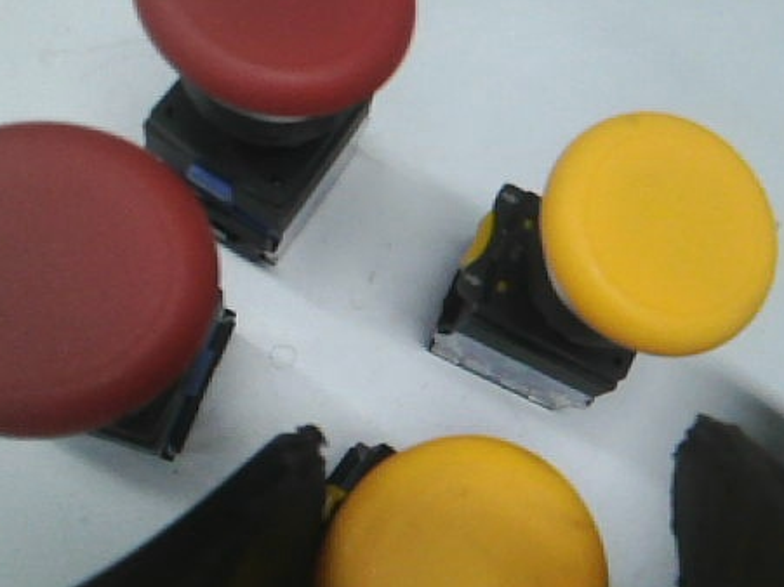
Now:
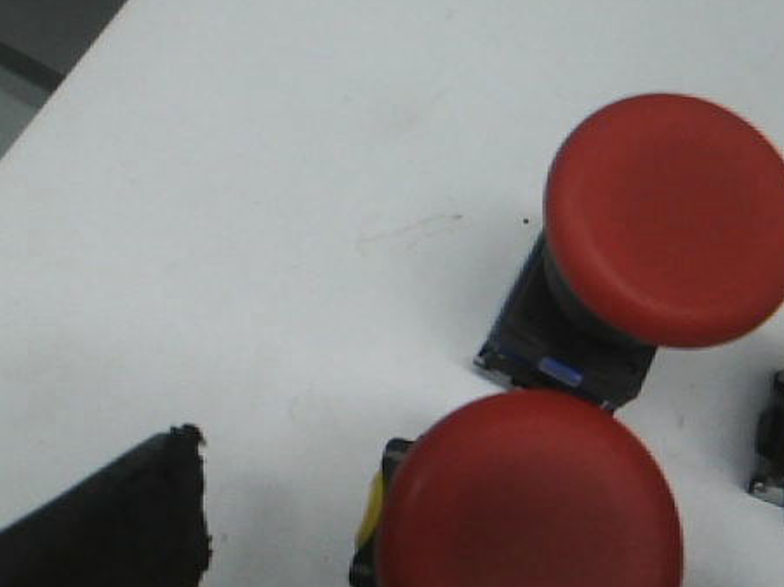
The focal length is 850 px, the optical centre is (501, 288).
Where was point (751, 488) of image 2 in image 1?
[431, 345]
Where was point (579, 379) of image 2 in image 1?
[229, 192]
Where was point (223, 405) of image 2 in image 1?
out of view
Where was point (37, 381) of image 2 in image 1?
out of view
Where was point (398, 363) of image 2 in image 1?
hidden
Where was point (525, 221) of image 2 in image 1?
hidden
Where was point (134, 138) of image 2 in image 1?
out of view
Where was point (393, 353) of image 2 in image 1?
hidden
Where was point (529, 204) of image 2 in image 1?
hidden
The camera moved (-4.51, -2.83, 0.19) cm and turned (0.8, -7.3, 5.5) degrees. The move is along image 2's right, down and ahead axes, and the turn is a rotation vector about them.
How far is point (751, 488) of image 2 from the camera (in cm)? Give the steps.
Same point in image 1: (431, 345)
Lens distortion: small
With the camera's turn undone = (431, 345) rotated by (-0.8, 7.3, -5.5) degrees = (546, 358)
Shift in x = 546 − 751 = -205 px
Pixels from centre = 546 − 501 = 45 px
Depth = (focal length × move right − pixels from centre × move ahead) / shift = (850 × (-4.51) − 45 × 0.19) / (-205) = (-3833.5 − 8.55) / (-205) = -3842.05 / (-205) = 18.7 cm
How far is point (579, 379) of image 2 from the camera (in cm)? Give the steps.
Same point in image 1: (229, 192)
Lens distortion: small
With the camera's turn undone = (229, 192) rotated by (-0.8, 7.3, -5.5) degrees = (337, 227)
Shift in x = 337 − 579 = -242 px
Pixels from centre = 337 − 501 = -164 px
Depth = (focal length × move right − pixels from centre × move ahead) / shift = (850 × (-4.51) − (-164) × 0.19) / (-242) = (-3833.5 − (-31.16)) / (-242) = -3802.34 / (-242) = 15.7 cm
